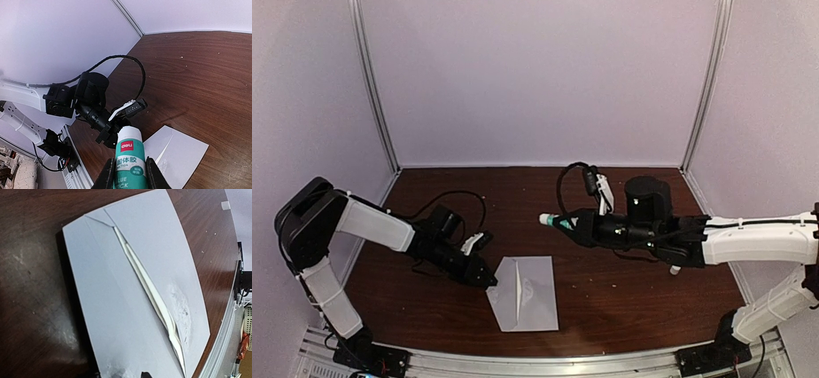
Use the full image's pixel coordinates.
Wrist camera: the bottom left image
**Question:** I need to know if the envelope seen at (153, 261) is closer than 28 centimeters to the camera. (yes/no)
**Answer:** Yes.

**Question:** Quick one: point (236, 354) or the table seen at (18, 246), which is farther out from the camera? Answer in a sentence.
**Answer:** Between the table seen at (18, 246) and point (236, 354), the greater distance from the camera belongs to point (236, 354).

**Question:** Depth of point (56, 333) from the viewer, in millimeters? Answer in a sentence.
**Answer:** In camera coordinates, point (56, 333) has a depth of 74 millimeters.

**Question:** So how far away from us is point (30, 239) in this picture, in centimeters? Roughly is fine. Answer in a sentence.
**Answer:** Point (30, 239) lies at roughly 7 centimeters from the camera.

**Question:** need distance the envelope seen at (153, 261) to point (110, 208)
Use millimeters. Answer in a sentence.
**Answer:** Taking depth into account, the envelope seen at (153, 261) and point (110, 208) are 52 millimeters apart.

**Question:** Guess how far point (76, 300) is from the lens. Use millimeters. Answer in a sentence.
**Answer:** Point (76, 300) is at a depth of 83 millimeters.

